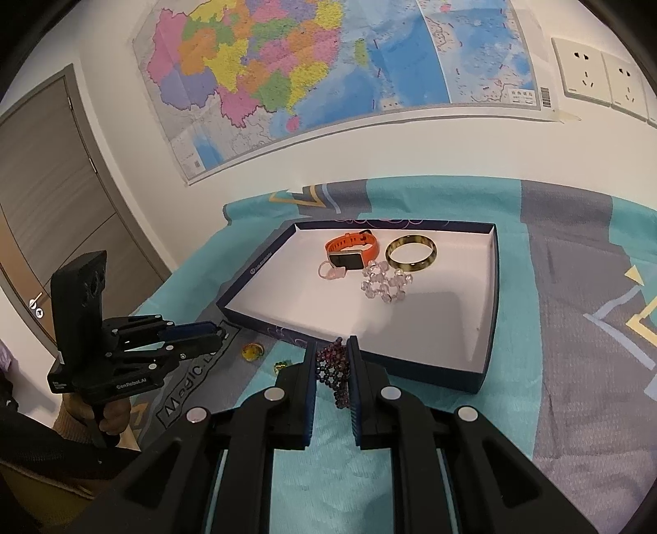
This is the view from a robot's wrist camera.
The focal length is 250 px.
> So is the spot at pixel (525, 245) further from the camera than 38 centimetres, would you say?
nope
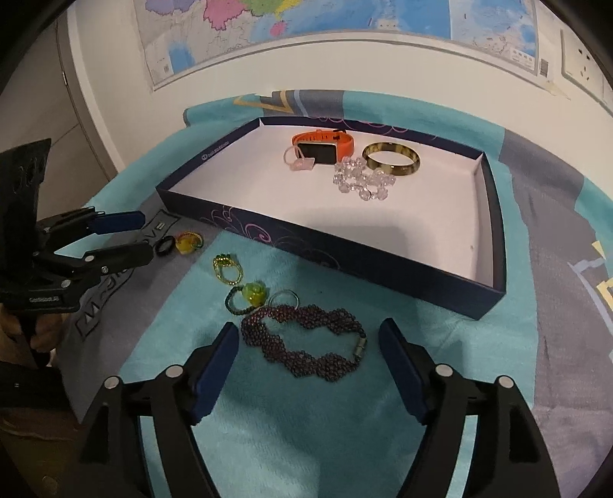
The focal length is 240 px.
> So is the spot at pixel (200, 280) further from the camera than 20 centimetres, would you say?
nope
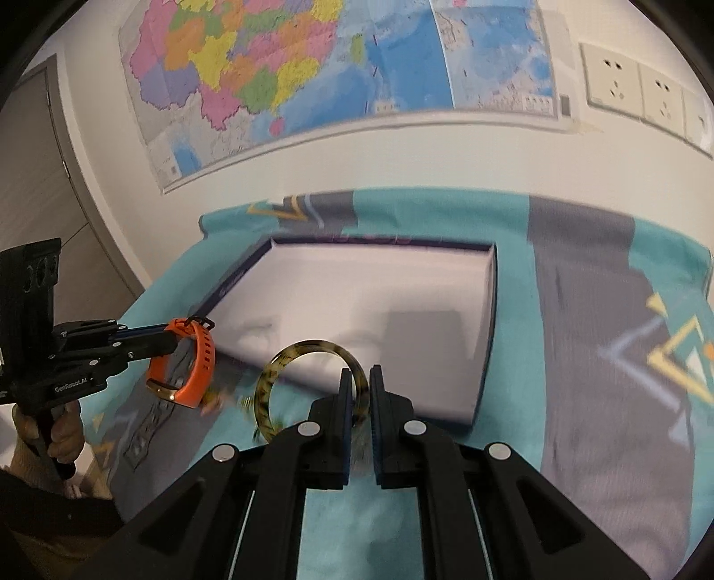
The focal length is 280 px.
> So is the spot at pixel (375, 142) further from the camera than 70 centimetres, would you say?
nope
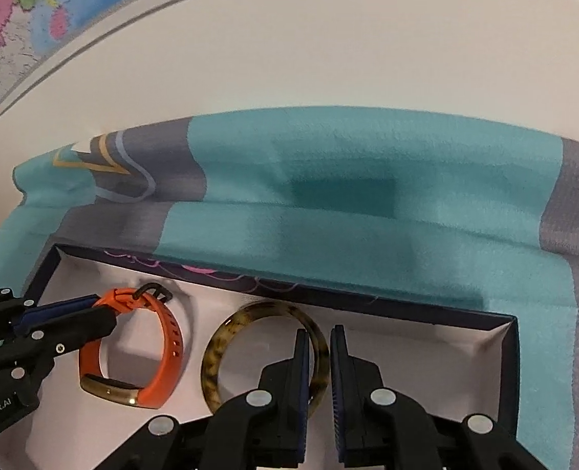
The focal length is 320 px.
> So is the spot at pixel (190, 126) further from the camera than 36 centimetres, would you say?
nope
